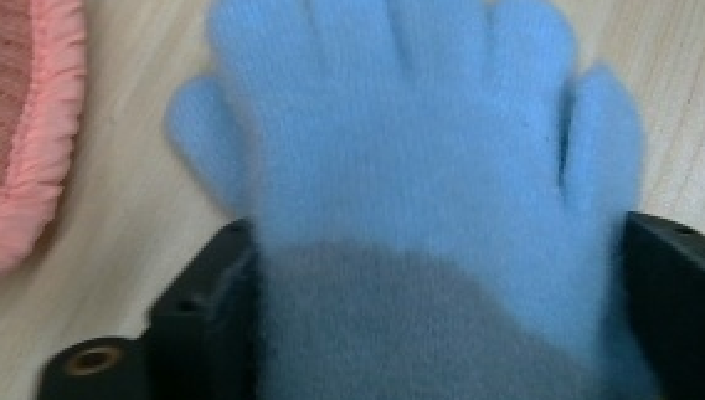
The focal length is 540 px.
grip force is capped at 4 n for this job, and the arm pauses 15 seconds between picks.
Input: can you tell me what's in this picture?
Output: a blue knit glove with a darker greyish patch lies between two black gripper jaws on a pale wood-look surface, with part of something pink at the left.
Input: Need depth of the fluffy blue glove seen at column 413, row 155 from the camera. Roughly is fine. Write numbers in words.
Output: Nine centimetres.
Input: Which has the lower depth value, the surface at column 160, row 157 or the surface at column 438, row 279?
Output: The surface at column 438, row 279.
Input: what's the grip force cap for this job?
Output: the grip force is capped at 4 n.
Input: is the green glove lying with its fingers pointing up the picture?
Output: the fingers do point up, but the glove is blue
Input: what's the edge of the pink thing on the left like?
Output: ribbed and bumpy
